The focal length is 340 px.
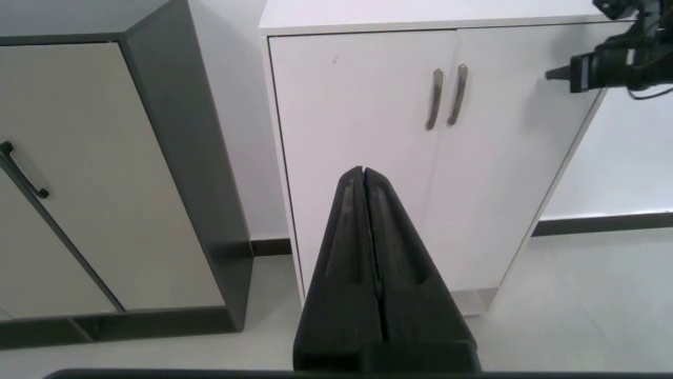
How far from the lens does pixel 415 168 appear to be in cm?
56.1

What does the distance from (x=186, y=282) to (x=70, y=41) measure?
0.47m

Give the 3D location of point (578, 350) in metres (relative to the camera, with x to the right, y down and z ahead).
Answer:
(0.589, 0.376, 0.822)

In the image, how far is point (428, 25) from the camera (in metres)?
0.42

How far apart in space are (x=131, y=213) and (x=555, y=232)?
3.741 ft

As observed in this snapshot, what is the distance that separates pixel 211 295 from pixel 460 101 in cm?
62.2

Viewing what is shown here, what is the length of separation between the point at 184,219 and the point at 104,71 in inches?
10.33

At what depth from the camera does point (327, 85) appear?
1.509 ft

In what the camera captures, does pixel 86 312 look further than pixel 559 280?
No

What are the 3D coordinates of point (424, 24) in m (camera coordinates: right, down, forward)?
(0.109, -0.206, 0.416)

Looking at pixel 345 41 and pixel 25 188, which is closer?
pixel 345 41

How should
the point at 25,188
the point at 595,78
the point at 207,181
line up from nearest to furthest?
1. the point at 595,78
2. the point at 25,188
3. the point at 207,181

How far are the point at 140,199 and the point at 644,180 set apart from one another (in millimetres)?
1279

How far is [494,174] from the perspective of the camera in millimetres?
578

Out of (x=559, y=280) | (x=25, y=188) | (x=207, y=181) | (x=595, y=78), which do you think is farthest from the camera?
(x=559, y=280)

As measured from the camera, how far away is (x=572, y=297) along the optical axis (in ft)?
3.00

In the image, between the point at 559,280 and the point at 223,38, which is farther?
the point at 559,280

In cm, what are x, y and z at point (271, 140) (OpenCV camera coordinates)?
(-14.5, -12.3, 79.0)

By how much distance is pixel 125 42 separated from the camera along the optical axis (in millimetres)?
417

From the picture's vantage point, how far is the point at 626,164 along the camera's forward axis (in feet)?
3.07

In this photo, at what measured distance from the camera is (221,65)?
682mm

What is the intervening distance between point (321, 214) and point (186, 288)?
353mm

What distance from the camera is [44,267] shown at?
2.146ft
